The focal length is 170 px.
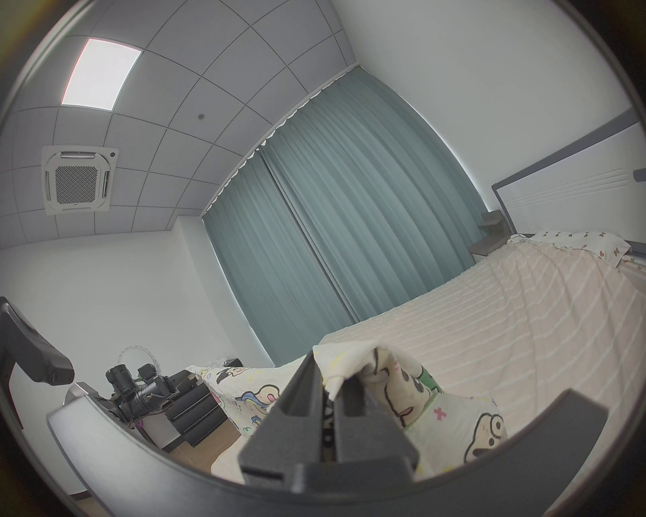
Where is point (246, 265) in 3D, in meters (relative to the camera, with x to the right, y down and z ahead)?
(-1.097, 0.092, 2.375)

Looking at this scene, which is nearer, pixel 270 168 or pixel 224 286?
pixel 270 168

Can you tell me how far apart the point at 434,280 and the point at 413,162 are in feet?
3.824

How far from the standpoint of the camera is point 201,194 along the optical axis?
7.410 ft

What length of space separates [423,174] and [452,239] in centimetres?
67.3

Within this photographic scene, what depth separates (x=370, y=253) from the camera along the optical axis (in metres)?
1.725

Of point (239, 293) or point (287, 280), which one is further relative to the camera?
point (239, 293)

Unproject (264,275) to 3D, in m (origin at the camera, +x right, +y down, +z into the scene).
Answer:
(-0.785, 0.222, 2.271)

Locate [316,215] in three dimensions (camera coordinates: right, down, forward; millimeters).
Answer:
(-73, -469, 1886)

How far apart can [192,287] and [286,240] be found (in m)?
1.681

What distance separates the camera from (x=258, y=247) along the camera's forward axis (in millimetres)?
2254

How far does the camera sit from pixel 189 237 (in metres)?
2.313

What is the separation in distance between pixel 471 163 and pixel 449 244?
0.767 m

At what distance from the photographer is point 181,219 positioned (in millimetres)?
2314

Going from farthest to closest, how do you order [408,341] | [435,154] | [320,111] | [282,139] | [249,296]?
[249,296]
[282,139]
[320,111]
[435,154]
[408,341]

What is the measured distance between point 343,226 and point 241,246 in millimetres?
1518

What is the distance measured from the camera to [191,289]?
2.278 metres

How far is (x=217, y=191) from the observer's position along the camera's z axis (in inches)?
94.70

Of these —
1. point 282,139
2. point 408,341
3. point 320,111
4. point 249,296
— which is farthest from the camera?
point 249,296

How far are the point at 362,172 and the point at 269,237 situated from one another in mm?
1341

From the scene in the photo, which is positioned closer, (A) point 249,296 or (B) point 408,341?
(B) point 408,341

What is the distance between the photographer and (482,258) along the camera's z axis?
3.950ft

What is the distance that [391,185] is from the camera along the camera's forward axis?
1554 mm
